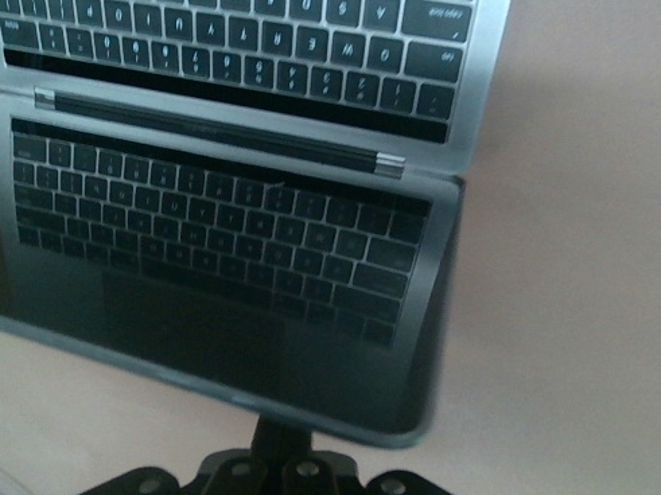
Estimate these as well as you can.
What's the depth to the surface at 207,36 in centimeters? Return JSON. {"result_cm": 27.4}
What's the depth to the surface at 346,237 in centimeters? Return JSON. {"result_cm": 21.1}
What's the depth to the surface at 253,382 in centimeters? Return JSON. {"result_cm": 13.0}
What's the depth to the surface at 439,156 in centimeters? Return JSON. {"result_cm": 26.9}
